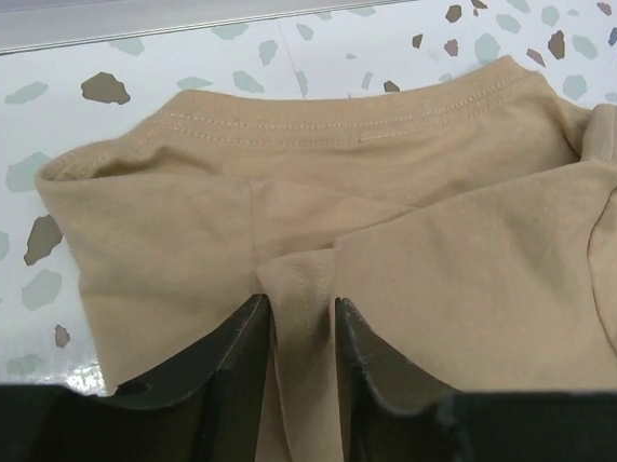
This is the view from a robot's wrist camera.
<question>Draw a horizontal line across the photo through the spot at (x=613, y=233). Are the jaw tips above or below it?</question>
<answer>below</answer>
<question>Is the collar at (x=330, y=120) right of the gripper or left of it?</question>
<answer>right</answer>
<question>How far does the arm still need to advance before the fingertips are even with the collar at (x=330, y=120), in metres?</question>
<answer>0.091 meters</answer>
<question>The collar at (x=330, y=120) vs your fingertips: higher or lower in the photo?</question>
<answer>higher</answer>
